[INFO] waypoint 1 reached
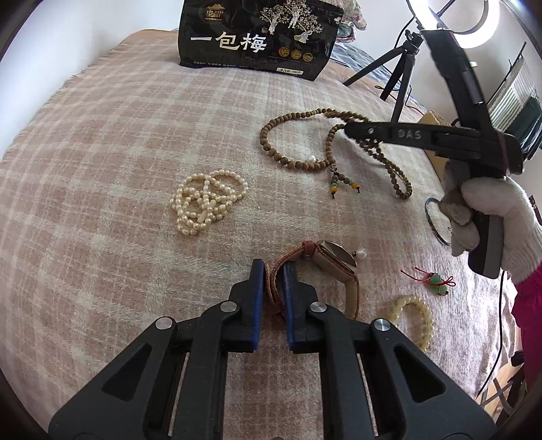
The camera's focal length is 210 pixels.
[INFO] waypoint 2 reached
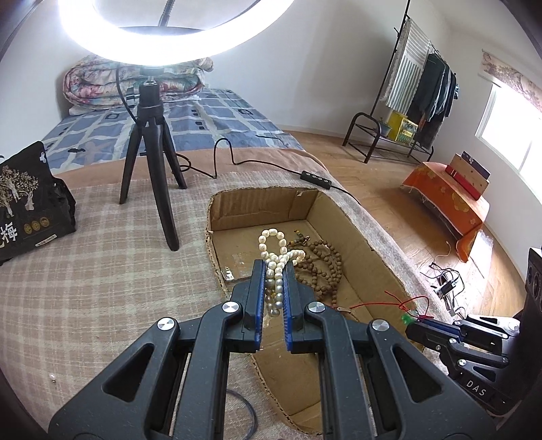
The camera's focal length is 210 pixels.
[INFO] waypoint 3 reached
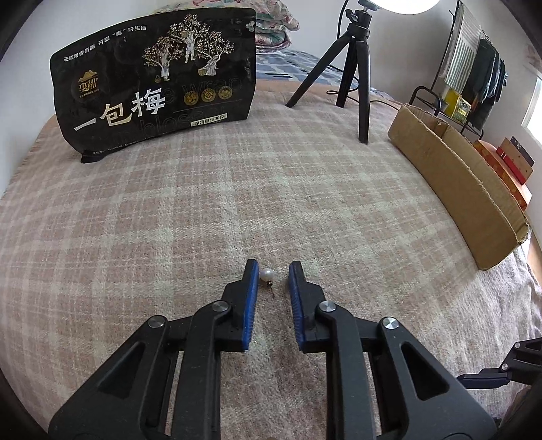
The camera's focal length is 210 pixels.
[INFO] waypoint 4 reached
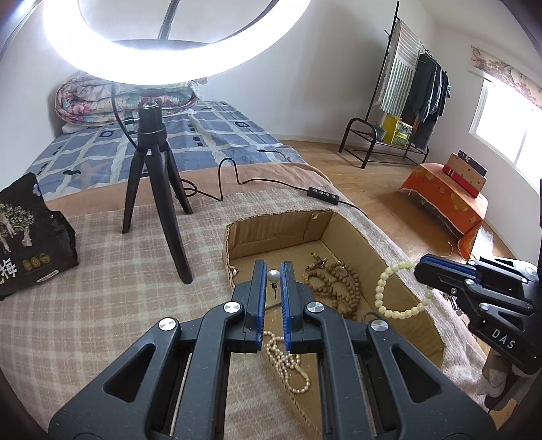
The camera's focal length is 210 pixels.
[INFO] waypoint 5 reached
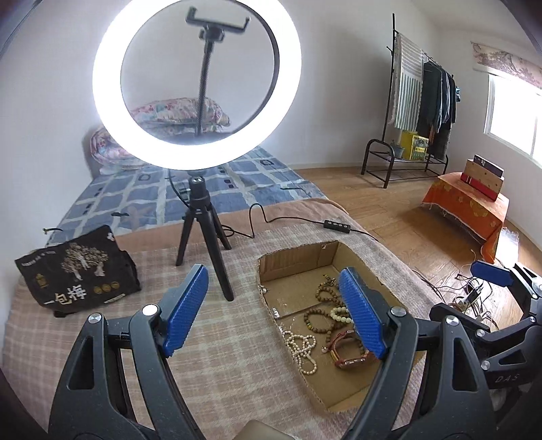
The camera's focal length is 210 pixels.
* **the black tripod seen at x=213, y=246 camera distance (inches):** 12.3
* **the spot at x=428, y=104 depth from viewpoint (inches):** 56.5
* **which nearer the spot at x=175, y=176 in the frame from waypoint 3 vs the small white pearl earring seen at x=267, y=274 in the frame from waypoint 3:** small white pearl earring seen at x=267, y=274 in the frame from waypoint 3
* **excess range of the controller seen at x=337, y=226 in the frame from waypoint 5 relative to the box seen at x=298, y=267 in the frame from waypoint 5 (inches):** 5.4
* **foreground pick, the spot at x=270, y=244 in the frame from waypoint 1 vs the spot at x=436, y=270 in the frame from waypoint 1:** spot at x=270, y=244 in the frame from waypoint 1
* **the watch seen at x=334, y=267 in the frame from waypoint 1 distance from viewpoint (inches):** 4.9
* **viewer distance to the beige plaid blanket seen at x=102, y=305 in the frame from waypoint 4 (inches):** 6.5
